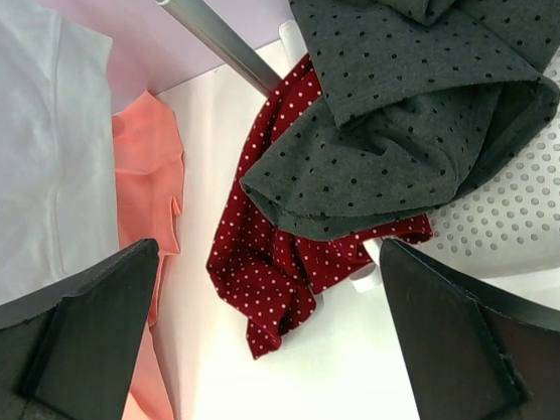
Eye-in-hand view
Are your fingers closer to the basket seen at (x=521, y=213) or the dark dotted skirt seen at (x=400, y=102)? dark dotted skirt
